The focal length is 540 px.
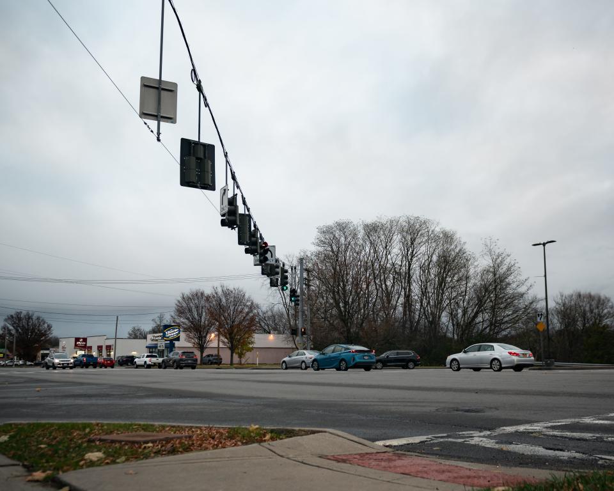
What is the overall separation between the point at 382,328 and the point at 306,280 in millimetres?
10628

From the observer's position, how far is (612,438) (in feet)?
22.9

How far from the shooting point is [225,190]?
61.9 feet

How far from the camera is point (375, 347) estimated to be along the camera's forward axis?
178 feet

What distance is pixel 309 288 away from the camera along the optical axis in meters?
53.0

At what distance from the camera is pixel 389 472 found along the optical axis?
4.96 m

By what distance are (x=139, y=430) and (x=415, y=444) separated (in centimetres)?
367

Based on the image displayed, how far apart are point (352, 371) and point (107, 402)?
17814 mm

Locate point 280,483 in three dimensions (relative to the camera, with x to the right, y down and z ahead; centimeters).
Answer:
(-22, 196, 448)

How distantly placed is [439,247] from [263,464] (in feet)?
179

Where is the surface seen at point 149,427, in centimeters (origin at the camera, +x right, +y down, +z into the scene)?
(-222, 256, 764)

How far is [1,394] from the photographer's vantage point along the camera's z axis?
1606 cm

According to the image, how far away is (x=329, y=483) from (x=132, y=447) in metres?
2.65

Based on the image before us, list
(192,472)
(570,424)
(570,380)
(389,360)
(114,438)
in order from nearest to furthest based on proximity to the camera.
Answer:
(192,472), (114,438), (570,424), (570,380), (389,360)

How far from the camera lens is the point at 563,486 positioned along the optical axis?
13.5 ft

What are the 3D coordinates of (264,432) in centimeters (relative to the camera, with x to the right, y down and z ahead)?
(-55, 241, 698)

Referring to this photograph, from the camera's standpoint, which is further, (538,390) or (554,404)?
(538,390)

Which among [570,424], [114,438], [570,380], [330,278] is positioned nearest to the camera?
[114,438]

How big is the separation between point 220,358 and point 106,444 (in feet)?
236

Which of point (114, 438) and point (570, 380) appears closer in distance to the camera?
point (114, 438)

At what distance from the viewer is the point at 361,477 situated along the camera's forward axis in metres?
4.71

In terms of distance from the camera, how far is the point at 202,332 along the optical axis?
79625mm

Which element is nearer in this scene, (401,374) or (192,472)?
(192,472)
